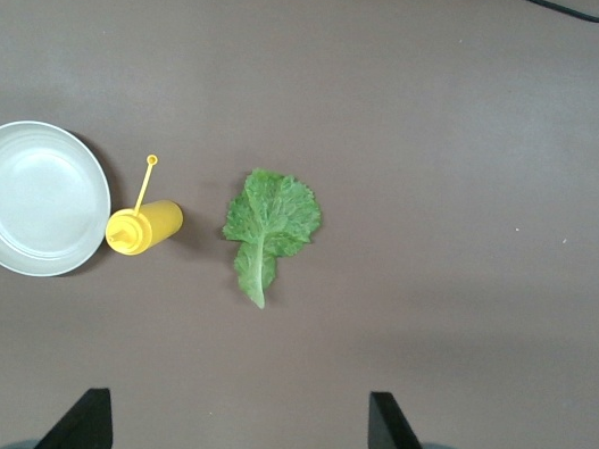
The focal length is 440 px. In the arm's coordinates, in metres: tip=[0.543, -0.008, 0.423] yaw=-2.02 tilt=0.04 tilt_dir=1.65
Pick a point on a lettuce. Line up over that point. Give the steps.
Lettuce: pixel (271, 223)
Going straight down, the gripper lands at: (273, 244)
Error right in the image ≈ -0.002 m
Error up in the image ≈ 0.029 m
Image right, in the arm's axes = (cos(yaw), sin(yaw)) = (cos(-2.02), sin(-2.02)) = (-0.434, -0.901)
Image up, in the arm's axes = (-sin(yaw), cos(yaw)) = (0.901, -0.434)
Move = error right * image right + error up * image up = -0.002 * (-0.434, -0.901) + 0.029 * (0.901, -0.434) = (0.027, -0.011) m
Target = tip + move = (0.543, -0.008) + (0.027, -0.011) = (0.570, -0.019) m
Distance to move = sqrt(0.027^2 + (-0.011)^2) = 0.029 m
Lined up to begin with (within 0.02 m)? 0.029 >= 0.02, so no
